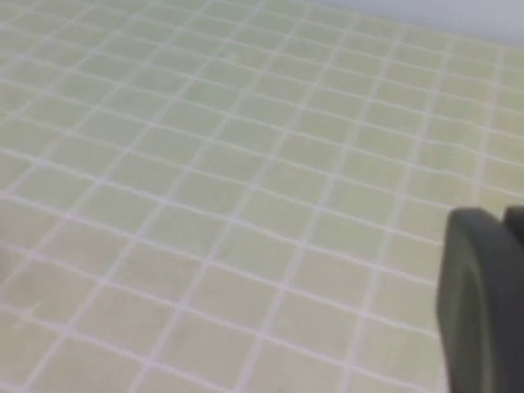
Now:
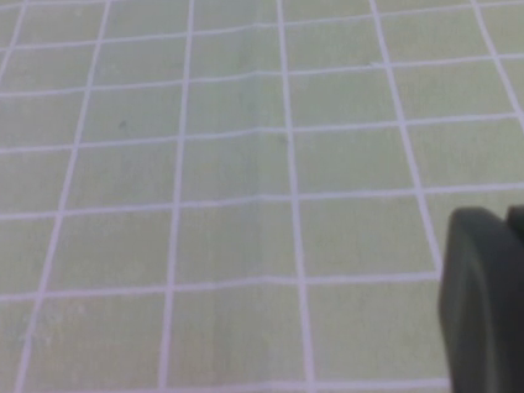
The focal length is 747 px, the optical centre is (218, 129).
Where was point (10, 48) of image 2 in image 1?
[213, 261]
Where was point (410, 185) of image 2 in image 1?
out of view
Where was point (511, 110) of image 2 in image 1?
out of view
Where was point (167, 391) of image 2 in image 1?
out of view
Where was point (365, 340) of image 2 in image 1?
out of view
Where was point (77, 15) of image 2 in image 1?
[277, 250]
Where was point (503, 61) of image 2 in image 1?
out of view
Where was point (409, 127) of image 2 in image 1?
out of view
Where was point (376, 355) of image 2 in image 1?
out of view
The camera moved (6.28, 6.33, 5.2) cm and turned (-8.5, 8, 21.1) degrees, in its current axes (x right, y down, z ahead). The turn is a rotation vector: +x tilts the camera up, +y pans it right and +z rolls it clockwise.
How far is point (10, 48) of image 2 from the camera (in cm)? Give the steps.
Match in image 1: (213, 261)
Lens distortion: small
Without the rotation = (213, 261) rotated by (8.5, -8, -21.1) degrees = (139, 164)
Shift in x = 139 - 10 = 129 px
Pixels from centre = 139 - 218 = -79 px
Depth = (focal length · move right - pixels from centre · move ahead) / shift = (747 · 6.28 - (-79) · 5.2) / 129 = (4691.16 - (-410.8)) / 129 = 5101.96 / 129 = 39.6 cm
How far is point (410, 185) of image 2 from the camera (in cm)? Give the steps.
Match in image 1: out of view, so can't triangulate
Depth ≈ 29.6 cm
